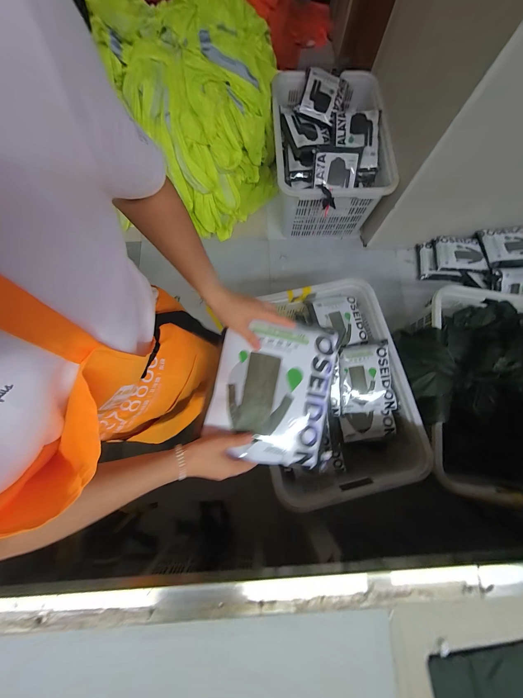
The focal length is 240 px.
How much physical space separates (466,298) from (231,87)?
1.441m

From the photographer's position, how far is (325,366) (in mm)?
437

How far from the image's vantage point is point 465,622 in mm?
404

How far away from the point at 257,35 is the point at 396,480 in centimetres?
212.3

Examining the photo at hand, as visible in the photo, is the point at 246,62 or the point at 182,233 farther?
the point at 246,62

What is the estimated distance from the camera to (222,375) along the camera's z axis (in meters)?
0.420

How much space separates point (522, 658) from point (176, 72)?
6.764 feet

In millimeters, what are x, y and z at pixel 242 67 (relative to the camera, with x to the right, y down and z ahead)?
(-87, -1300, 1102)

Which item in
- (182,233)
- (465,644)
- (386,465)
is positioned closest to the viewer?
(182,233)

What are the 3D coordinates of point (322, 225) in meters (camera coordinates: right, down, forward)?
(0.353, -0.716, 1.379)

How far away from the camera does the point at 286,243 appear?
1485 mm

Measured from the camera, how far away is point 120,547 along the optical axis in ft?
3.500

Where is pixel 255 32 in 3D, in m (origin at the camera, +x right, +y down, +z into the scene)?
(-0.027, -1.557, 1.174)

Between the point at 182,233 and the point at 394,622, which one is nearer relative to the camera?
the point at 182,233

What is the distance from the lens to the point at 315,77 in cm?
124.1

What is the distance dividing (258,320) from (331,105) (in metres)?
1.539

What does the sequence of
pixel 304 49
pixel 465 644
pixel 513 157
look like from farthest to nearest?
pixel 304 49
pixel 513 157
pixel 465 644

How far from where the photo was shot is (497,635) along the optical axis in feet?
1.295

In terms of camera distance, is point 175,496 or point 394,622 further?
point 175,496

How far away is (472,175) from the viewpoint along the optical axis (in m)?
1.146

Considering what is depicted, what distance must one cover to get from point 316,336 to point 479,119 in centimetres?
127.7

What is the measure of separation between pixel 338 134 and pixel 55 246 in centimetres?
158.9

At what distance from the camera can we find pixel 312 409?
1.388ft
